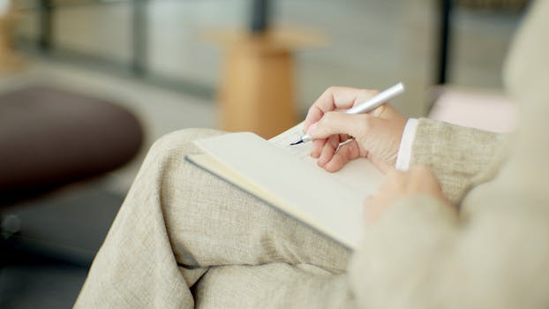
What's the z-distance of the white shirt cuff from the camera? A rough figure will do. Answer in a sentence.
Answer:
The depth is 4 feet.
Range to the open notebook? A rough figure will do. Tell me briefly.
Answer:
Maybe 4 feet.
I'm trying to tell which is farther from the camera, the spot at pixel (548, 168) or the spot at pixel (366, 180). Answer in a sentence.
Answer:
The spot at pixel (366, 180) is further away.
Quick one: the spot at pixel (373, 258) nearer the lens than the spot at pixel (244, 210)?
Answer:
Yes.
Looking at this photo, what's the depth of the pen at (366, 105)? A rough figure will do. Tell me briefly.
Answer:
Roughly 4 feet from the viewpoint.
Tell me how far it is between the open notebook at (294, 180) and the spot at pixel (548, 168). A rough figure will do. Tell me briefly.
Answer:
Looks like 1 foot.
